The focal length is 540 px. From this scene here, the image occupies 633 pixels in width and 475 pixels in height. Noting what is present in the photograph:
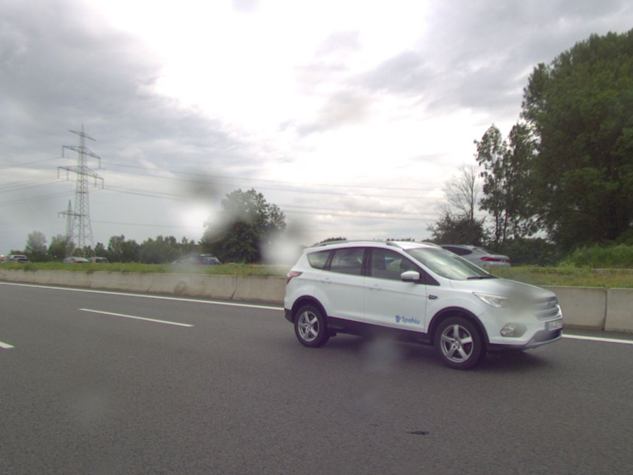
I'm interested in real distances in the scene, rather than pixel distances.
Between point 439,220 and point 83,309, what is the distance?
193ft

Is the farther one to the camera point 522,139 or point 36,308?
point 522,139

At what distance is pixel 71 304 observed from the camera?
17831mm

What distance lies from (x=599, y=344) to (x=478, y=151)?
5842cm

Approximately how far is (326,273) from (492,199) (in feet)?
188

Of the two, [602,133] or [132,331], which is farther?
[602,133]

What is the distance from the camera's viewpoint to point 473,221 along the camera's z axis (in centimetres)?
6849

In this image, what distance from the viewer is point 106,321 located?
1294 centimetres

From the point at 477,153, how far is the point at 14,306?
181ft

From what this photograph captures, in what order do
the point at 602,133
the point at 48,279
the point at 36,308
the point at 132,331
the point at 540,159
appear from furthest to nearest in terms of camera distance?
the point at 540,159, the point at 602,133, the point at 48,279, the point at 36,308, the point at 132,331

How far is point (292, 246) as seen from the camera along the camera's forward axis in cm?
981

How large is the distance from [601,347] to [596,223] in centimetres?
6833

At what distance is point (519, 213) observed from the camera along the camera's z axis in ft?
207

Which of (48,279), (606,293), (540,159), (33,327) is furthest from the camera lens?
(540,159)

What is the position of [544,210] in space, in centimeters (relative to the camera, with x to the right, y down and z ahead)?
(2959, -342, 6954)

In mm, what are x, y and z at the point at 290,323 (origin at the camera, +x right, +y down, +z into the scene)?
(-437, 1394, 9018)

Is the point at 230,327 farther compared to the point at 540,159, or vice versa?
the point at 540,159

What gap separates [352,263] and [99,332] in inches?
212

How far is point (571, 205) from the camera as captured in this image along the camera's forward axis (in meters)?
68.6

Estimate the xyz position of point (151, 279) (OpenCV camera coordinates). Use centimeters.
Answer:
(-695, 176, 2311)

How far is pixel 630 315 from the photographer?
9.87 m

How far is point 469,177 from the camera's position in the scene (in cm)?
6672

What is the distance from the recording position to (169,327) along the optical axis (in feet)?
38.4
